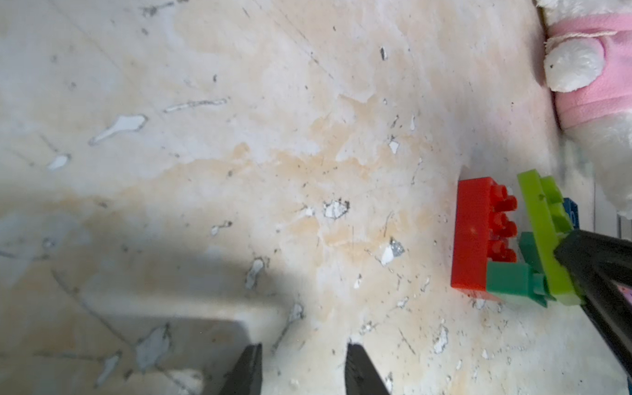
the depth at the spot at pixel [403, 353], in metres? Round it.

It's roughly 0.15m from the lens.

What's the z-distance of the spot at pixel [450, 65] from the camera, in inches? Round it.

Estimated at 8in.

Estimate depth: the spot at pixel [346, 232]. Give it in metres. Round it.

It's 0.13m away.

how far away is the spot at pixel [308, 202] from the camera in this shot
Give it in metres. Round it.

It's about 0.12m away.

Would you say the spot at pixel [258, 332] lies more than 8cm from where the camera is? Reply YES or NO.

YES

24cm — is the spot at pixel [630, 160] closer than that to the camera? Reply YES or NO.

NO

